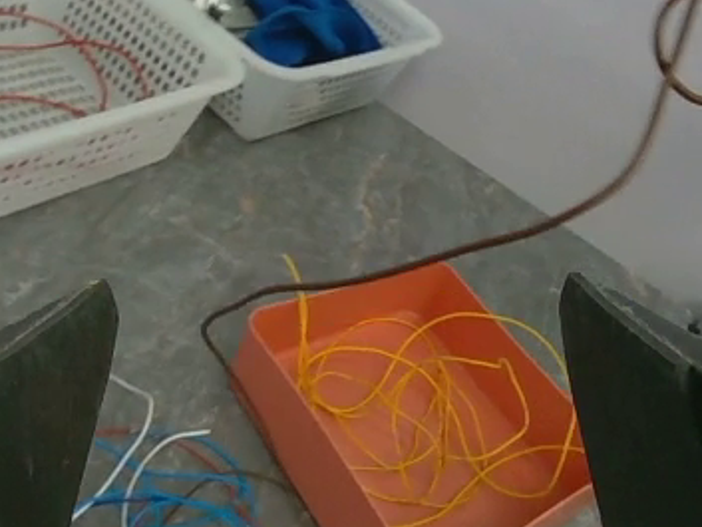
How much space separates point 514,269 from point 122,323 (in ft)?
1.204

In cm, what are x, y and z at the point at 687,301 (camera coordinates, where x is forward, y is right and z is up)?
(80.3, 34.4, -3.8)

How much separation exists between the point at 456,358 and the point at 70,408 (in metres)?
0.495

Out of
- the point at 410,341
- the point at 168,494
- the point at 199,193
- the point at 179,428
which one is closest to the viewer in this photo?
the point at 168,494

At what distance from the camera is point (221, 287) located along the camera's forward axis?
0.580 m

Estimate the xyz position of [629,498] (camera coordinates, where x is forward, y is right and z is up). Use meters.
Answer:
(0.117, 0.041, -0.034)

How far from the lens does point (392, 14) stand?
0.804 metres

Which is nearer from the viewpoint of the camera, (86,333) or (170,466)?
(86,333)

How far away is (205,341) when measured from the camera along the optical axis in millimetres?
539

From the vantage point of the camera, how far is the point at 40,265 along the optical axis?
21.00 inches

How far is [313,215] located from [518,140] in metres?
0.281

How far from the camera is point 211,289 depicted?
0.574 meters

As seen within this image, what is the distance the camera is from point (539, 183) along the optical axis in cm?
84.3

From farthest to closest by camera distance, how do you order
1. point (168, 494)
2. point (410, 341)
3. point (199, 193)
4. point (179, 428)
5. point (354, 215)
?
point (354, 215), point (199, 193), point (410, 341), point (179, 428), point (168, 494)

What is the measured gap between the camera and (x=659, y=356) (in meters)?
0.105

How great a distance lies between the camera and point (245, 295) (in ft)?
1.915

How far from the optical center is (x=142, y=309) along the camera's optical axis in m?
0.538

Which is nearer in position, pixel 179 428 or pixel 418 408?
pixel 179 428

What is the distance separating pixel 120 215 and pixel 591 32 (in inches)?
18.86

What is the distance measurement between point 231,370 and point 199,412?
34mm

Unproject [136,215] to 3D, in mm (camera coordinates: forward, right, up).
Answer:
(600, -166, 37)

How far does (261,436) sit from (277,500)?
4.2 centimetres

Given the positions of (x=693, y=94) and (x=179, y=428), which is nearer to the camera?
(x=179, y=428)
